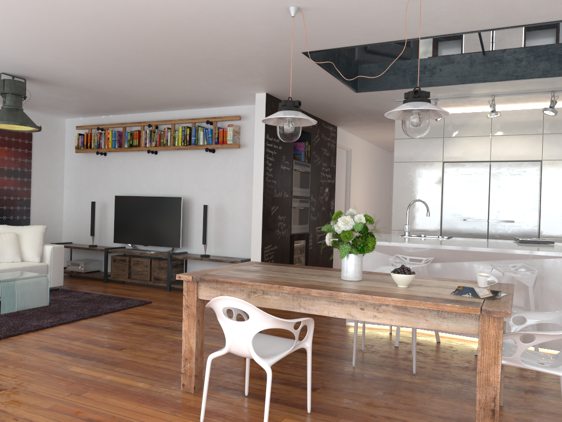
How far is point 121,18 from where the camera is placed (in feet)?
11.6

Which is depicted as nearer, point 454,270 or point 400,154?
point 454,270

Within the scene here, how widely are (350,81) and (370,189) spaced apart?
4.76 metres

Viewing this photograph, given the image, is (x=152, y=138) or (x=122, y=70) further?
(x=152, y=138)

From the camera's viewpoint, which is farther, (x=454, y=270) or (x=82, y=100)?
(x=82, y=100)

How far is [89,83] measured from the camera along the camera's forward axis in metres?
5.50

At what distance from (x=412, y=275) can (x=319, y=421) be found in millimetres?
964

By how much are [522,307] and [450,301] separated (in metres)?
2.18

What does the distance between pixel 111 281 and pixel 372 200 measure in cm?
533

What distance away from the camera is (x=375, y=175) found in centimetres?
1007

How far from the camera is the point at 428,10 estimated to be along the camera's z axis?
3.23 meters

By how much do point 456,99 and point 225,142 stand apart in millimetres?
2890

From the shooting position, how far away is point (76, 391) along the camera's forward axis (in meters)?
3.00

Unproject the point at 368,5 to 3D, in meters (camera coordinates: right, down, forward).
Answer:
(0.57, -1.34, 3.18)

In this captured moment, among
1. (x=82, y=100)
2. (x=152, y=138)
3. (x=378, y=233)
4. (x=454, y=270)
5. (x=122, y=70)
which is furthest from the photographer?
(x=152, y=138)

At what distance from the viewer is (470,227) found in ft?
20.1

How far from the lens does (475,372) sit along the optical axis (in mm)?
3584

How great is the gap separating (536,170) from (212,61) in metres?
4.01

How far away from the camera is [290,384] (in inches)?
127

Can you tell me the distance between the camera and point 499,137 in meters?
5.98

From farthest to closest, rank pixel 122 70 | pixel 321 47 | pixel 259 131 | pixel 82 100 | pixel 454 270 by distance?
1. pixel 82 100
2. pixel 259 131
3. pixel 122 70
4. pixel 454 270
5. pixel 321 47

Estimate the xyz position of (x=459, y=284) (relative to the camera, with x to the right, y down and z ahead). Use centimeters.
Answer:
(109, 45, 297)

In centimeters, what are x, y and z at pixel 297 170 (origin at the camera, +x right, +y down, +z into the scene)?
(21, -54, 644)
